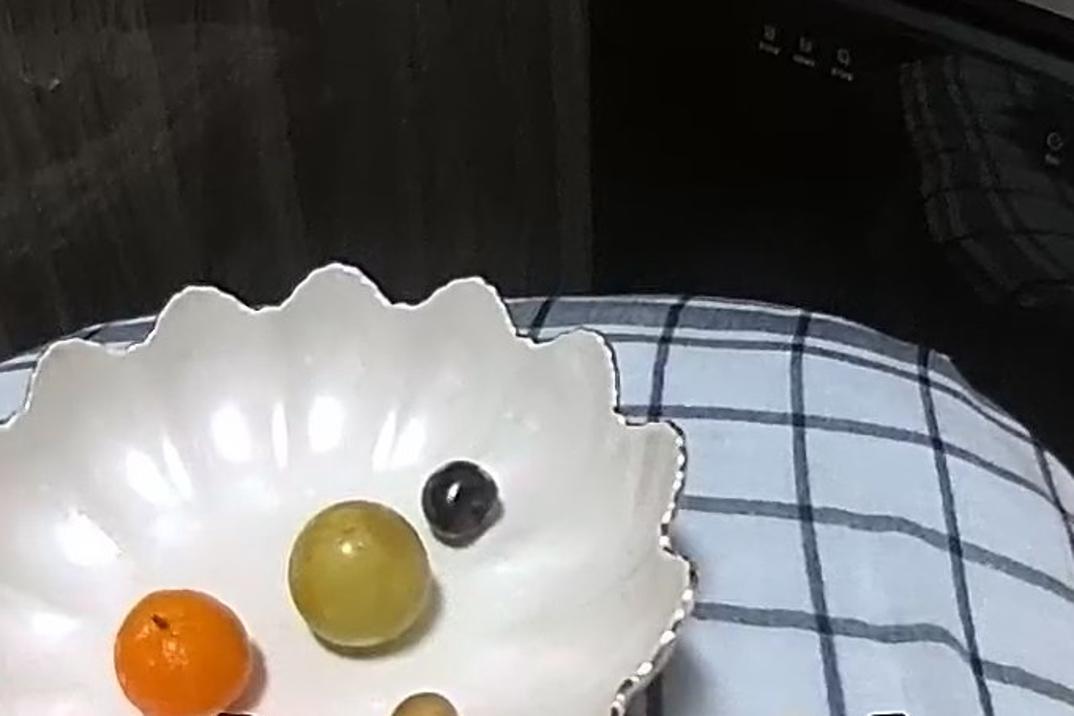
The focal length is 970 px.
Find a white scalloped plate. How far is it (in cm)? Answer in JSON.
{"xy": [182, 453], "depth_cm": 38.4}
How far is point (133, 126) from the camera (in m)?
0.533
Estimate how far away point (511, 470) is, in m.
0.370
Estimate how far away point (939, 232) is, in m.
0.490
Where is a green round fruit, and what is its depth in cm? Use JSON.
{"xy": [357, 574], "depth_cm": 30.5}
